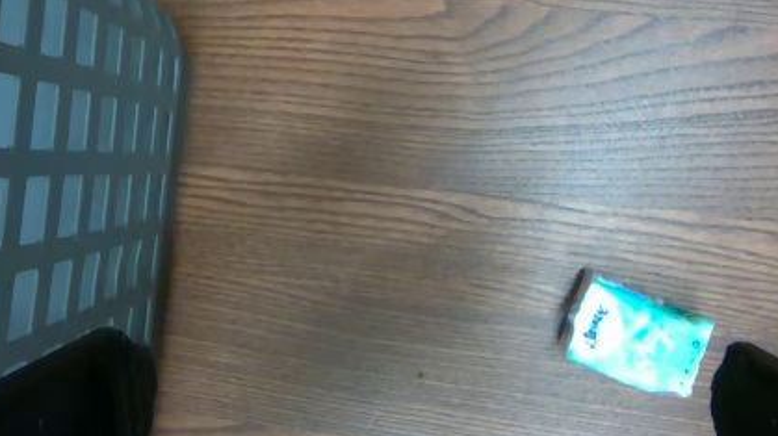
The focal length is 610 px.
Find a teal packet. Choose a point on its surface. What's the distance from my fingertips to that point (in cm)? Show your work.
Where the fingertips would meet: pixel (422, 367), depth ≈ 9.5 cm
Teal packet: pixel (637, 338), depth ≈ 34.2 cm
Forward = object depth - fingertip depth = 34.2 - 9.5 = 24.7 cm
Right of the fingertips ≈ 12.0 cm
Down from the fingertips ≈ 7.1 cm
Straight-line distance = √(forward² + right² + down²) = √(24.7² + 12.0² + 7.1²) = 28.4 cm
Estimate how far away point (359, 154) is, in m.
0.387
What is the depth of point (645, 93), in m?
0.374
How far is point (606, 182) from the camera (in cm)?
37.4
